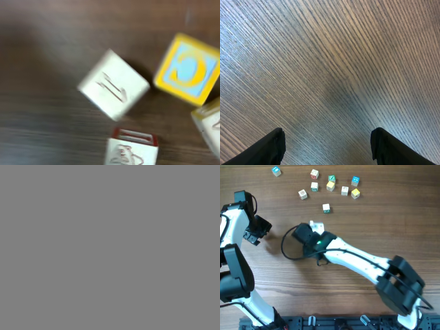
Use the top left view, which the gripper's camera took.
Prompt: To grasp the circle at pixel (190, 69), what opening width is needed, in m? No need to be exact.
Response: 0.03m

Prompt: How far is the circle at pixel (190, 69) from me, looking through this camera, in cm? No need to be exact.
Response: 11cm

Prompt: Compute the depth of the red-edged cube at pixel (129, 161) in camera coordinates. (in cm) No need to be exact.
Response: 12cm

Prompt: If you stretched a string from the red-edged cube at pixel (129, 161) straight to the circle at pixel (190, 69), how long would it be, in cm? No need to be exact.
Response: 6cm

